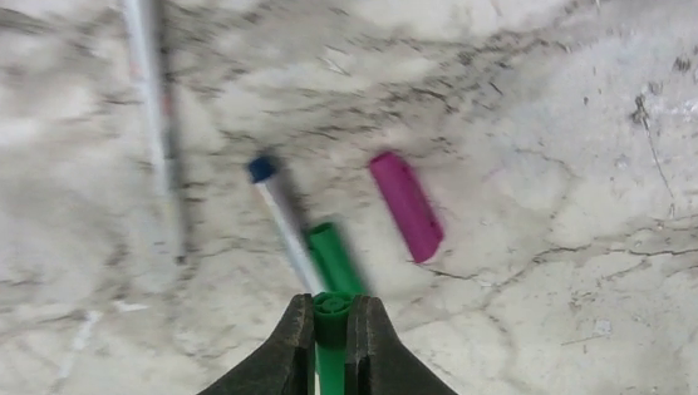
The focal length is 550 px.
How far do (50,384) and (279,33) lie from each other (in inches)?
9.39

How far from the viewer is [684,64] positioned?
0.537 feet

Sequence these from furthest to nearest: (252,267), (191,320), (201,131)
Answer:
(191,320)
(252,267)
(201,131)

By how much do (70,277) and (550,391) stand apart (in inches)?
8.88

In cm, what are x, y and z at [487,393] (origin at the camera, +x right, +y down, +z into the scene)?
(6.1, 8.5, 23.0)

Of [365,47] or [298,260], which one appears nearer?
[365,47]

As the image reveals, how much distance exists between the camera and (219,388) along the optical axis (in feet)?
0.273

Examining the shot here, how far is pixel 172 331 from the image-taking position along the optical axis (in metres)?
0.259

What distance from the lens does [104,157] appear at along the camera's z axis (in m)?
0.227

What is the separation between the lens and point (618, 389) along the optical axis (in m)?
0.214

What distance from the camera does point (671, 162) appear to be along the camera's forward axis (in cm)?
17.5

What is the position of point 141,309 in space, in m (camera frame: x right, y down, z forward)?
(-0.099, 0.053, 0.257)

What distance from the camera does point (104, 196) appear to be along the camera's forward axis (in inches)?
9.25

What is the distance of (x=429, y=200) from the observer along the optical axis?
0.200 m

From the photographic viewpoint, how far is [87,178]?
23.3 cm

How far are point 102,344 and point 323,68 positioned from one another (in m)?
0.186

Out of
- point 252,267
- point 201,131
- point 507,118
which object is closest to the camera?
point 507,118

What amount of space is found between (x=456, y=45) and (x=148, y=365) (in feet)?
0.698

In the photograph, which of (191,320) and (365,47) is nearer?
(365,47)

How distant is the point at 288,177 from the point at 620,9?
124 millimetres

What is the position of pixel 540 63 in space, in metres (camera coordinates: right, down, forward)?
(0.060, -0.042, 0.173)

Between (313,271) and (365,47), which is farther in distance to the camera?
(313,271)

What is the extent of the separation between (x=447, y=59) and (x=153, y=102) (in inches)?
4.21
